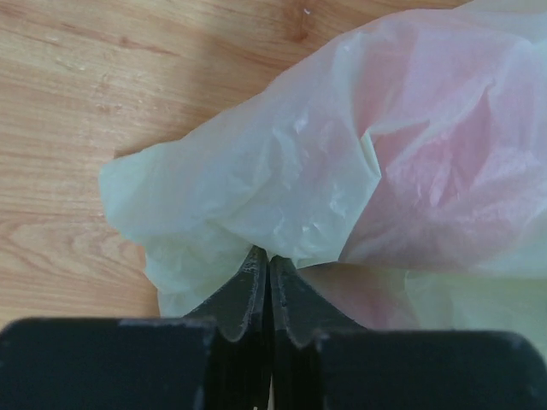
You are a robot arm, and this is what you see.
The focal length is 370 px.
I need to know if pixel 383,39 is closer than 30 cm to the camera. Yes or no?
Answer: yes
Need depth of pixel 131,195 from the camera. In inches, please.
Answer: Roughly 5.8 in from the viewpoint.
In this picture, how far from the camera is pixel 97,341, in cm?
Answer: Looks like 3.3 cm.
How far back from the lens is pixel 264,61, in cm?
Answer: Around 14.7 cm.
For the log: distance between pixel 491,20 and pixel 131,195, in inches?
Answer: Looks like 6.8 in.
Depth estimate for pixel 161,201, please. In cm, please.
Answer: Maybe 14.3 cm.
